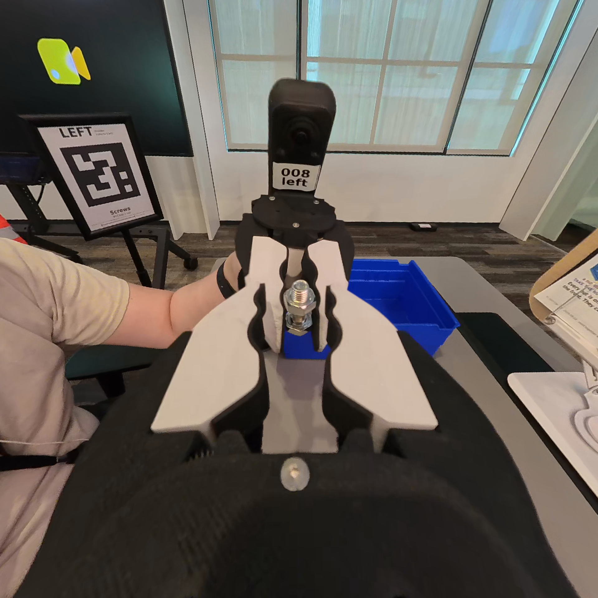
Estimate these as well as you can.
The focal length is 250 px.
Which is the more faraway one, pixel (153, 391) or pixel (335, 57)?
a: pixel (335, 57)
b: pixel (153, 391)
a
What depth does the camera see pixel (373, 184) at?
a: 2.75 meters
b: 4.56 meters
a
What's the depth to pixel (593, 45)?
a: 0.97 meters
b: 2.11 meters
b
Tell me if pixel (187, 40) is farther away than pixel (489, 166).
a: No
b: Yes
a
